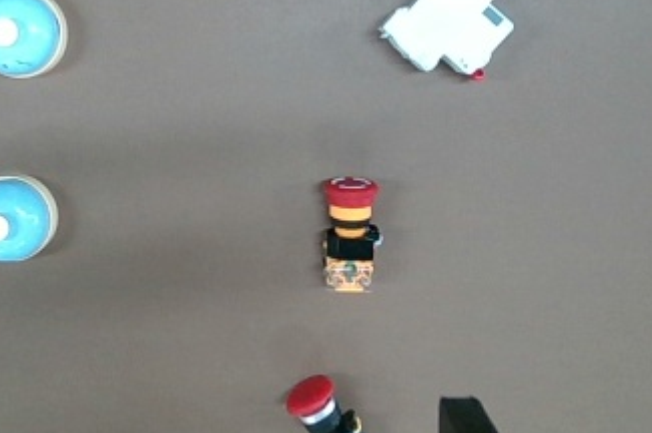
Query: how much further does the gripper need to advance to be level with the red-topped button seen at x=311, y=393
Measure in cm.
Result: 38.2
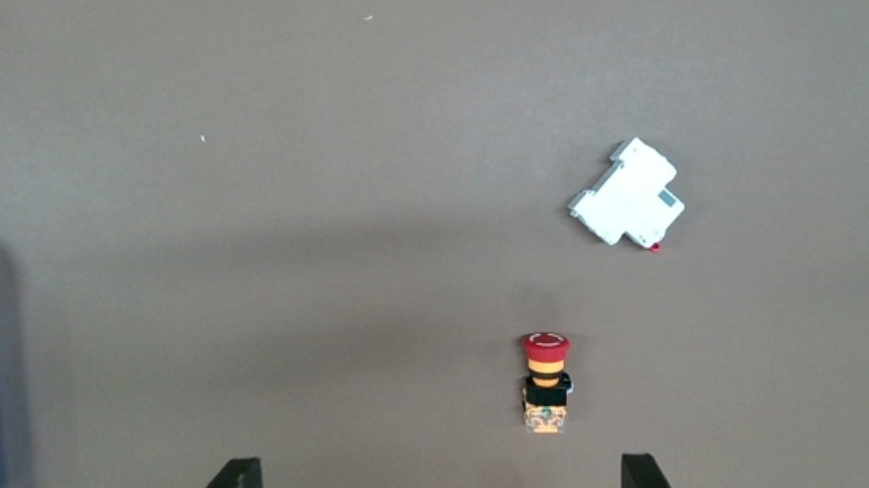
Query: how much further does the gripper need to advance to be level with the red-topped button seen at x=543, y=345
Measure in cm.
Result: 32.5
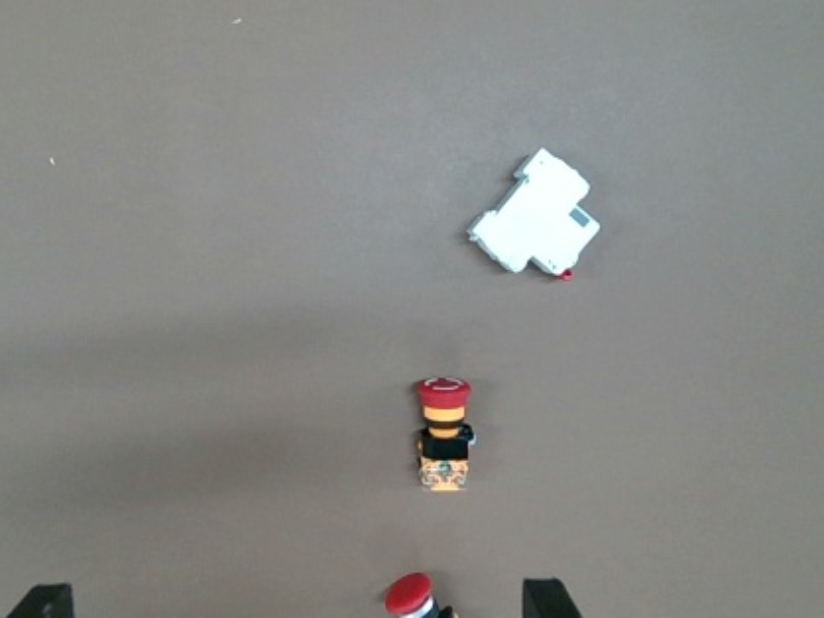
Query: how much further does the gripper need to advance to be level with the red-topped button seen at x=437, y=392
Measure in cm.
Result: 37.2
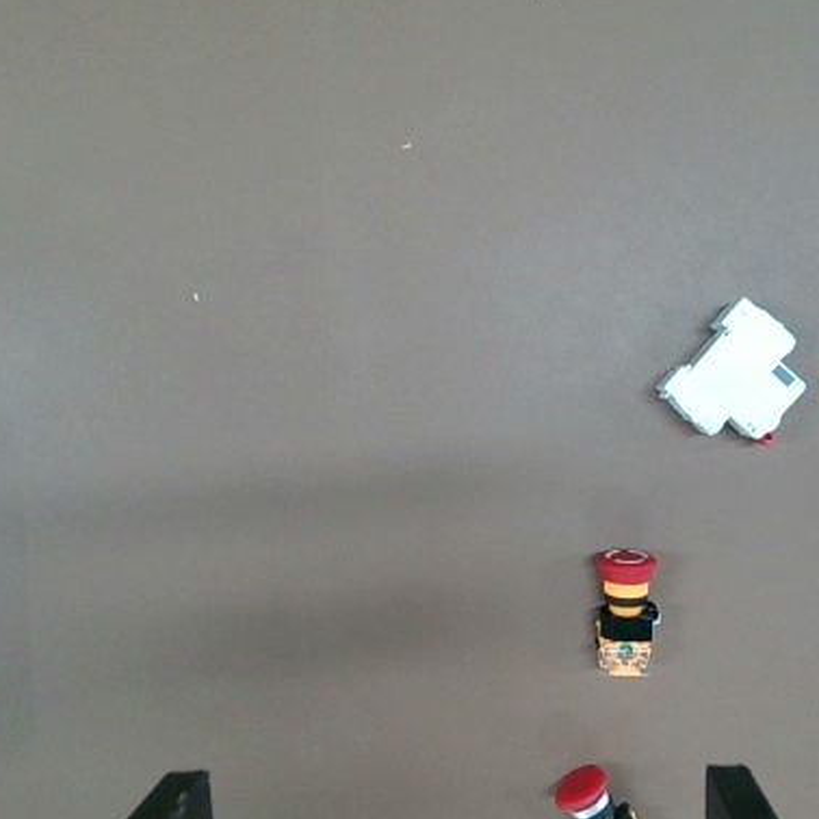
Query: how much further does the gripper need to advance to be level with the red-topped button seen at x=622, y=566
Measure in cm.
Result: 36.3
